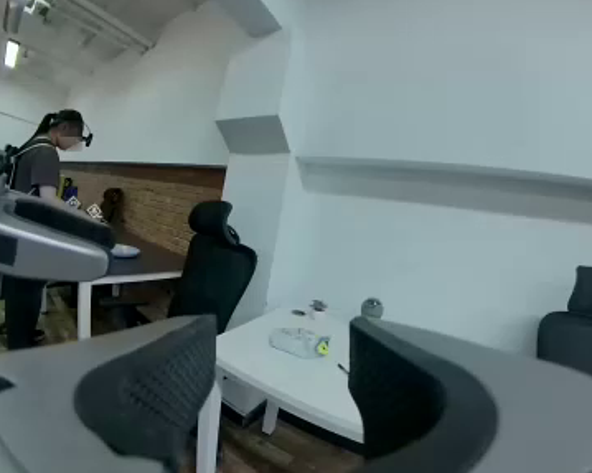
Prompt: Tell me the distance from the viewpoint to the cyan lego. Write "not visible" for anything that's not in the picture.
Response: not visible

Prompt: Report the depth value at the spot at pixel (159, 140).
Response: Approx. 175.1 centimeters

